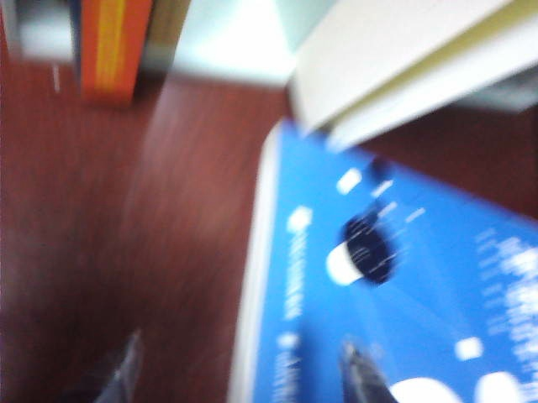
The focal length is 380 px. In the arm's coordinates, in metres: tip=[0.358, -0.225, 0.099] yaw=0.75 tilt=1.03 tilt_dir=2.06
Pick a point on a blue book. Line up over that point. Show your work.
Blue book: at (392, 318)
Spot straight below the gripper: (190, 366)
Gap right in the image ~ 0.083 m
Gap up in the image ~ 0.023 m
Image right, in the arm's axes = (cos(yaw), sin(yaw)) = (cos(0.75), sin(0.75)) = (0.732, 0.682)
Image up, in the arm's axes = (-sin(yaw), cos(yaw)) = (-0.682, 0.732)
Move = gap right * image right + gap up * image up = 0.083 * (0.732, 0.682) + 0.023 * (-0.682, 0.732) = (0.045, 0.073) m
New position = tip + move = (0.358, -0.225) + (0.045, 0.073) = (0.403, -0.152) m
Length of the move = sqrt(0.045**2 + 0.073**2) = 0.086 m
Lined up before moving (within 0.02 m)? 0.086 >= 0.02, so no
